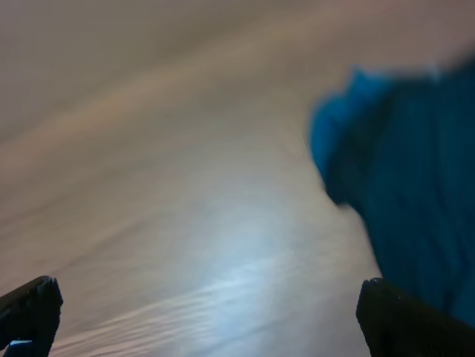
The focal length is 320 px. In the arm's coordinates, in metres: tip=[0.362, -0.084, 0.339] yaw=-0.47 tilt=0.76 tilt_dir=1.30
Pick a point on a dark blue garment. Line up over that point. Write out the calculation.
Dark blue garment: pixel (422, 163)
Spot straight below the gripper: (259, 284)
Error right in the image ≈ 0.213 m
Error up in the image ≈ 0.148 m
Image right, in the arm's axes = (cos(yaw), sin(yaw)) = (cos(-0.47), sin(-0.47)) = (0.892, -0.453)
Image up, in the arm's axes = (-sin(yaw), cos(yaw)) = (0.453, 0.892)
Move = error right × image right + error up × image up = 0.213 × (0.892, -0.453) + 0.148 × (0.453, 0.892) = (0.257, 0.036) m
New position = tip + move = (0.362, -0.084) + (0.257, 0.036) = (0.619, -0.048) m
Length of the move = √(0.257² + 0.036²) = 0.260 m
Lined up before moving (within 0.02 m)? 0.260 ≥ 0.02, so no
